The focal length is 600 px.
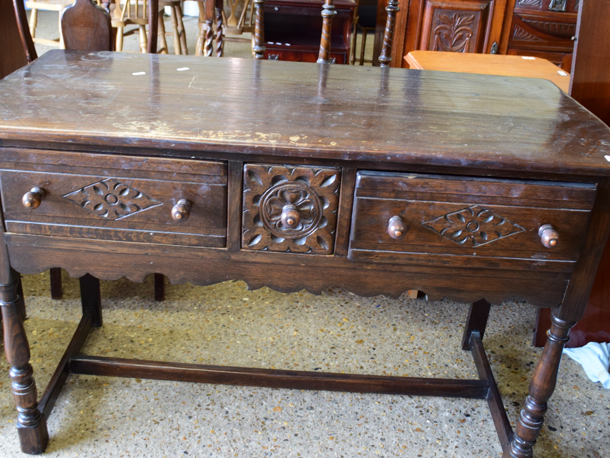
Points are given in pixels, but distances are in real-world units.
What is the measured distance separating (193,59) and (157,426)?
1.05m

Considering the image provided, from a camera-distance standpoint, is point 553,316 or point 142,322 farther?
point 142,322

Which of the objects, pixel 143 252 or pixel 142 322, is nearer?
pixel 143 252

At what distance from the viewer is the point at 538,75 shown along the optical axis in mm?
2555

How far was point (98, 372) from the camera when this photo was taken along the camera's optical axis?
1.74 metres

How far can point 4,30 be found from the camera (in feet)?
6.91

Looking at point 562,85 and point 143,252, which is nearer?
point 143,252

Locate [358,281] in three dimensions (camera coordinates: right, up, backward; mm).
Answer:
(118, -117, -1348)

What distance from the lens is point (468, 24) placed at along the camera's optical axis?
375 centimetres

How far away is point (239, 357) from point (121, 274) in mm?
691

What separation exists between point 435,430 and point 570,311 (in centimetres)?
57

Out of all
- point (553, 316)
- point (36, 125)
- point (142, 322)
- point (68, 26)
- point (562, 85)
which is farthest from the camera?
point (562, 85)

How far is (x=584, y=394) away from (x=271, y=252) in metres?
1.20

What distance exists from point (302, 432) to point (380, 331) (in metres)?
0.55

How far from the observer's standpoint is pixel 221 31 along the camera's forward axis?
10.9 ft

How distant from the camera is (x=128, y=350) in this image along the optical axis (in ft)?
6.30

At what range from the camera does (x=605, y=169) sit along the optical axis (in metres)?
1.17

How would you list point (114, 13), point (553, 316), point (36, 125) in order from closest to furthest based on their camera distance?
1. point (36, 125)
2. point (553, 316)
3. point (114, 13)

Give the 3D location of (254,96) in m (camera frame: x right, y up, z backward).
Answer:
(-0.12, 0.32, -1.45)

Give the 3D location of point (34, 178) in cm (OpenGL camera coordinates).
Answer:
(-57, 10, -122)

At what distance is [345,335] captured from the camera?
2078mm

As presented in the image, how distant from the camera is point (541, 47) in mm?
3815

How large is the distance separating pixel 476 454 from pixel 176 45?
150 inches
